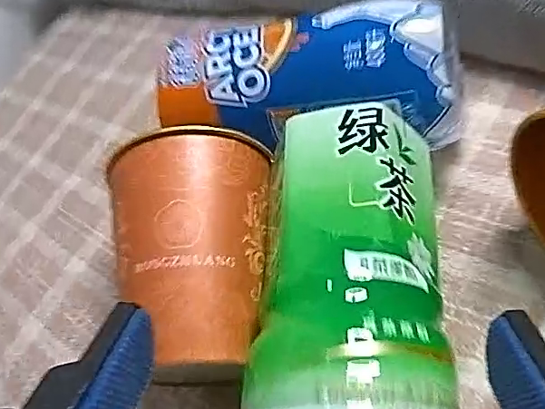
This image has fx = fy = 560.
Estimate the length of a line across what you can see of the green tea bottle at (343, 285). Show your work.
True span ≈ 5.4 cm
Edges: (267, 287), (441, 284)
Span in pixels = √((441 − 267)² + (287 − 284)²) = 174 px
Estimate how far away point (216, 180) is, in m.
0.201
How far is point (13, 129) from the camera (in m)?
0.363
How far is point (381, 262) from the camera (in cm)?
16.0
